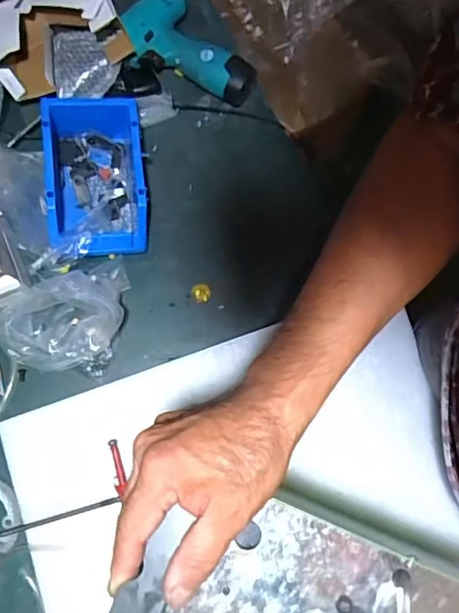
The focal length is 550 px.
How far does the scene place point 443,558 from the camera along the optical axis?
23.34 inches

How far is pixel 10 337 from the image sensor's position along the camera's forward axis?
0.63 meters

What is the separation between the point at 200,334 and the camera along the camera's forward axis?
26.81 inches

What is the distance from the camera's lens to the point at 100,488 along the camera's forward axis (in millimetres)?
629

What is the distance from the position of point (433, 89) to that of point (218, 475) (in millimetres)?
267

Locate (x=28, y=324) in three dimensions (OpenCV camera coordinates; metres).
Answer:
(-0.239, 0.021, 0.648)

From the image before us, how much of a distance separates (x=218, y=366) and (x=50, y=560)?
11.27 inches

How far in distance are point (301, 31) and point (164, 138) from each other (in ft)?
2.19

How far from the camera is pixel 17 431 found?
0.64 meters

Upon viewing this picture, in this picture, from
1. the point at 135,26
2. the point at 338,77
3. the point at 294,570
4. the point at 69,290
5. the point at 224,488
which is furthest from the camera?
the point at 338,77

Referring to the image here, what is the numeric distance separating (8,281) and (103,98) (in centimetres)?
24.4

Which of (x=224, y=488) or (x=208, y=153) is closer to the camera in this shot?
(x=224, y=488)

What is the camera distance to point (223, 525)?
32.8 cm

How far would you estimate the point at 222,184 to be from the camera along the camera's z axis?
0.72 m

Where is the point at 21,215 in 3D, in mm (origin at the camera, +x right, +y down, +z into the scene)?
(-249, -108, 646)

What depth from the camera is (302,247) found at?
73.4 centimetres

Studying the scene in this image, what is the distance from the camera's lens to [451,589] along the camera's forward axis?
39.8 cm

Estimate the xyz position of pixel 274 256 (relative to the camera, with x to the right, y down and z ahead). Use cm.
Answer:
(5.8, -6.6, 72.6)

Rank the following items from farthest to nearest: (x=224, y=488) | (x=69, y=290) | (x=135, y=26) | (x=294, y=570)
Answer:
1. (x=135, y=26)
2. (x=69, y=290)
3. (x=294, y=570)
4. (x=224, y=488)

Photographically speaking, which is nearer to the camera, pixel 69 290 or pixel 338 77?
pixel 69 290

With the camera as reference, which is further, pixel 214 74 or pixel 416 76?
pixel 416 76

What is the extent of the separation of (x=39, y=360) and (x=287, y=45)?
3.100 ft

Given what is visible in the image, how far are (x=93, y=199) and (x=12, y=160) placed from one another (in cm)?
11.3
